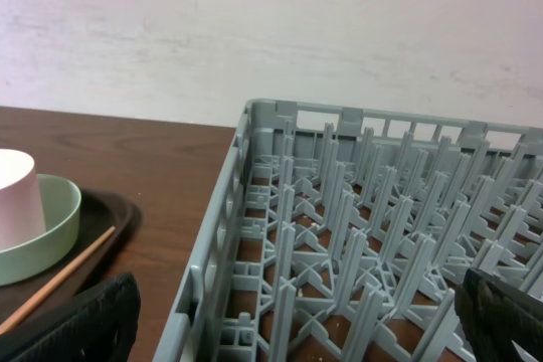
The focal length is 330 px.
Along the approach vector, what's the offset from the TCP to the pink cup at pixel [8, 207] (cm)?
14.2 centimeters

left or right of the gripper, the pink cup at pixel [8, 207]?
left

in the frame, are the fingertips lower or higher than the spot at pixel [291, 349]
higher

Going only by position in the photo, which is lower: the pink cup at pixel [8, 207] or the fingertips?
the fingertips

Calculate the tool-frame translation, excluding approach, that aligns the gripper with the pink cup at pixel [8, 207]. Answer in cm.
left: 21.8 centimeters / down: 5.1 centimeters

